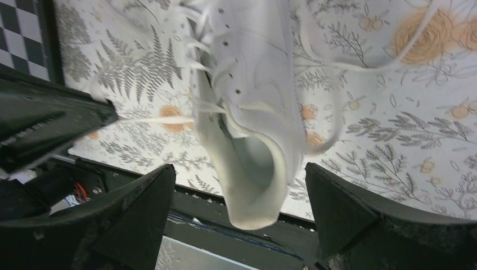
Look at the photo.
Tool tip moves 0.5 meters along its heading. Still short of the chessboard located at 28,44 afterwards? no
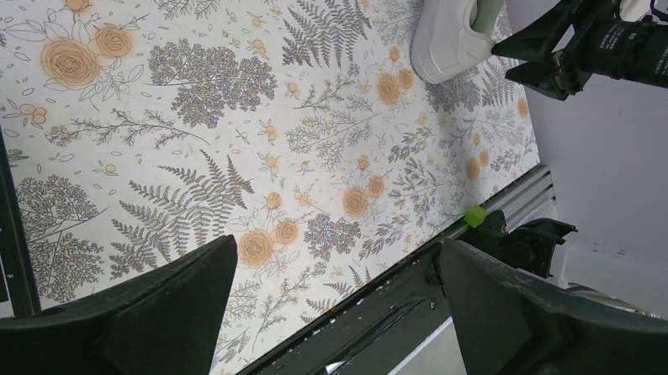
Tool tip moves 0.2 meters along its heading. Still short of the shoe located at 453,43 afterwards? yes
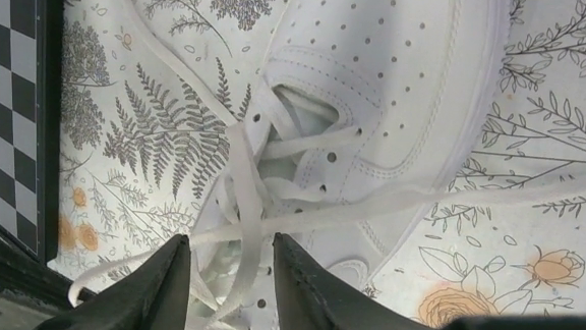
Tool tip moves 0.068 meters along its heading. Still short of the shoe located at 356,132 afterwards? no
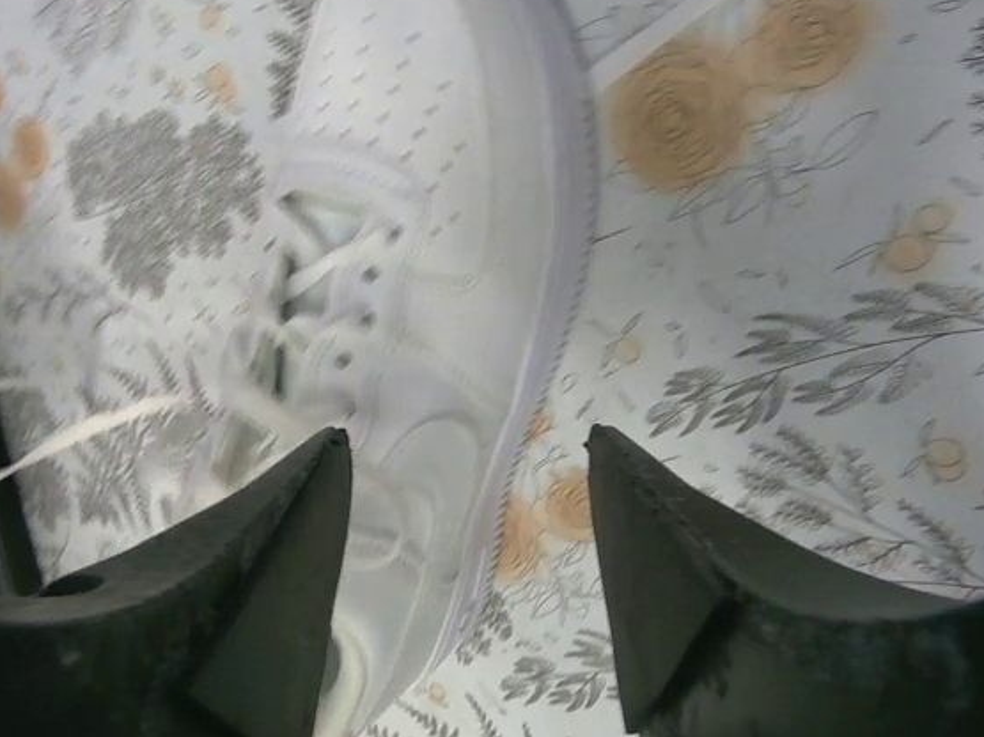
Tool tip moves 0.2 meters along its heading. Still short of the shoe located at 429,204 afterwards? no
